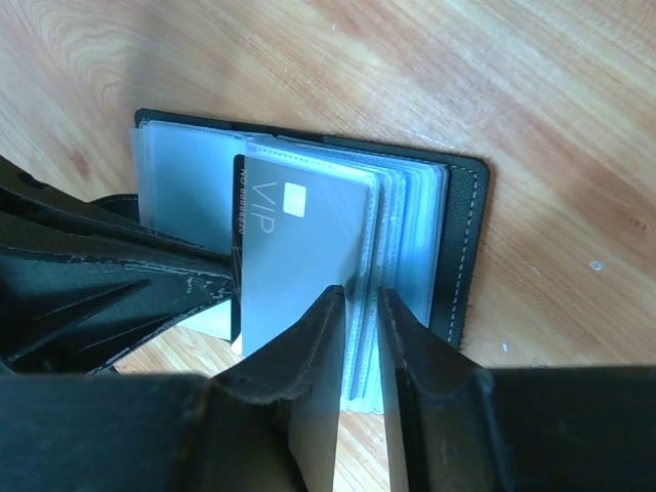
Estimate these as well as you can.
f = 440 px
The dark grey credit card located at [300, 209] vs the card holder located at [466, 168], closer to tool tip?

The dark grey credit card

